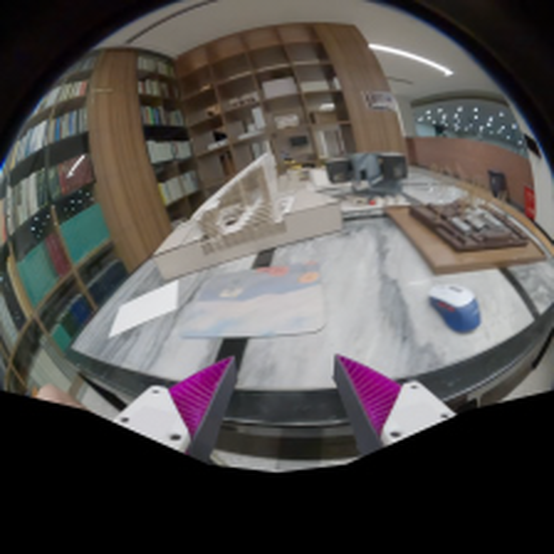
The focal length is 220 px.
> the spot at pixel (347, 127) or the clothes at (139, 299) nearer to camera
I can't tell, because I don't see any clothes.
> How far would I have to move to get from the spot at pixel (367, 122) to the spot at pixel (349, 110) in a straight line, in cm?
27.5 centimetres
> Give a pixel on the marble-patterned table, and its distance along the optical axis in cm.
(347, 285), 37.6 centimetres
